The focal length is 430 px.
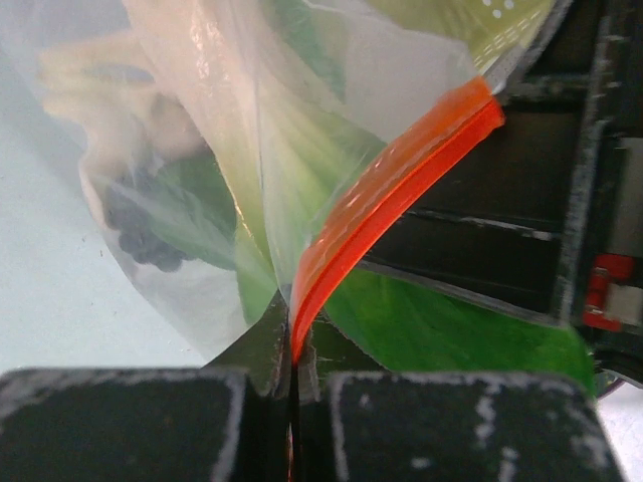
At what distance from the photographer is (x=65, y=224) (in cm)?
34.0

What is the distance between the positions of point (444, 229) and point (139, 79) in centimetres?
29.7

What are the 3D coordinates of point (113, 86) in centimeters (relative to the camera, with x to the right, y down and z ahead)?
(-16.8, -12.5, 34.0)

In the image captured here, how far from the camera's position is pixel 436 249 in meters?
0.145

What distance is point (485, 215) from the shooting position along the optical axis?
134 mm

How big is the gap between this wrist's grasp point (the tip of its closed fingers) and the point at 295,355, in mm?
59

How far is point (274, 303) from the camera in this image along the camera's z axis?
4.94 inches

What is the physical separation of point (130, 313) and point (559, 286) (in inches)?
12.91

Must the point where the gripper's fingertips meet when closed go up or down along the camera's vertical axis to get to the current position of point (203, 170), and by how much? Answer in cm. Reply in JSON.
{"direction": "up", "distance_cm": 7.6}

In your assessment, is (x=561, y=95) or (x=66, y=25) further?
(x=66, y=25)

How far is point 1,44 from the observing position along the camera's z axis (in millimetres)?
326

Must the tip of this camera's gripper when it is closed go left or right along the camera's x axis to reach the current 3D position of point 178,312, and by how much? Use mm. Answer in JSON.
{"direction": "left", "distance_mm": 114}

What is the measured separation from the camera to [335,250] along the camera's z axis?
4.38 inches

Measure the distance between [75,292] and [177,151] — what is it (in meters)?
0.143

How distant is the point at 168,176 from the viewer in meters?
0.345

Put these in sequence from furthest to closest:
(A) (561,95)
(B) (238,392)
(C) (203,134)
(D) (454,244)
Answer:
(C) (203,134)
(D) (454,244)
(A) (561,95)
(B) (238,392)

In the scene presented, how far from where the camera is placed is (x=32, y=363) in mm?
335

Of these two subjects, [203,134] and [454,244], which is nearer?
[454,244]

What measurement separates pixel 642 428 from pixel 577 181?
1.701 feet

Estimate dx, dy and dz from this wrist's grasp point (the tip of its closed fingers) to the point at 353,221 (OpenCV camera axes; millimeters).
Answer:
(17, -24, -34)

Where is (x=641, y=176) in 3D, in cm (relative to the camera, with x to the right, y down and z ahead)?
(7.6, -1.5, 10.5)

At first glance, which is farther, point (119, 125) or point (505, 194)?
point (119, 125)

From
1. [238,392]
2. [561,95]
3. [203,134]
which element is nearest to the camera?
[238,392]

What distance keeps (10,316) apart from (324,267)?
0.337 metres

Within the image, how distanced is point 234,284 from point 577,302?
0.284 meters

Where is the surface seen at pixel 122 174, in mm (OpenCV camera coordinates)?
(-163, -55, 345)

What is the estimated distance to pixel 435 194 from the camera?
0.142 m
